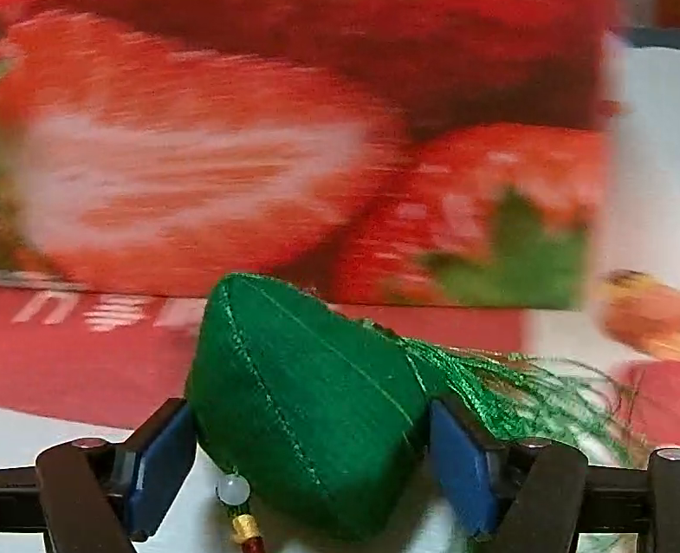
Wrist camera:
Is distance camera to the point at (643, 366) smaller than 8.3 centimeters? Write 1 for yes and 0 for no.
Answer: 0
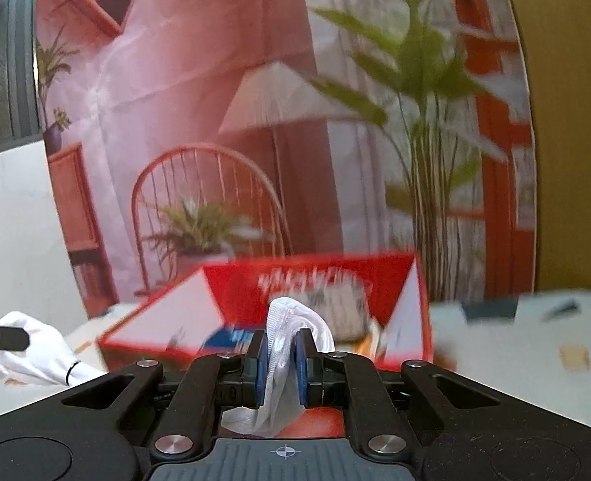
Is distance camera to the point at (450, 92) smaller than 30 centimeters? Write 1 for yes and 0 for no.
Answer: 0
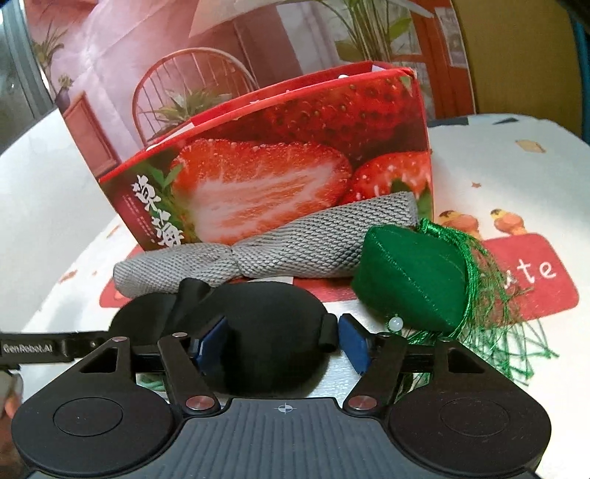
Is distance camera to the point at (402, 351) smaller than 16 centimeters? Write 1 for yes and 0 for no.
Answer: 1
